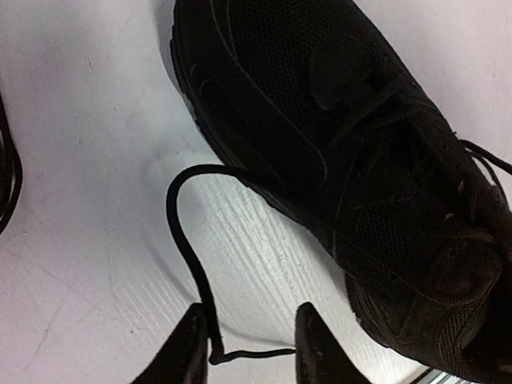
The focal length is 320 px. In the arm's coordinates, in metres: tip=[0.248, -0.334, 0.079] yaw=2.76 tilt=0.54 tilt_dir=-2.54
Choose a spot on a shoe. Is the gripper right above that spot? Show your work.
Shoe: pixel (313, 113)
Where the gripper would land: (211, 245)
Error right in the picture: about 0.022 m
Error up in the picture: about 0.065 m
Picture right, in the arm's axes = (cos(yaw), sin(yaw)) = (cos(2.76), sin(2.76)) = (-0.928, 0.372)
Picture up, in the arm's axes = (-sin(yaw), cos(yaw)) = (-0.372, -0.928)
Move = error right * picture right + error up * picture up = 0.022 * (-0.928, 0.372) + 0.065 * (-0.372, -0.928) = (-0.045, -0.052) m
New position = tip + move = (0.248, -0.334) + (-0.045, -0.052) = (0.203, -0.386) m
Distance to move = sqrt((-0.045)^2 + (-0.052)^2) = 0.069 m
Lined up (within 0.02 m)? 0.069 >= 0.02, so no
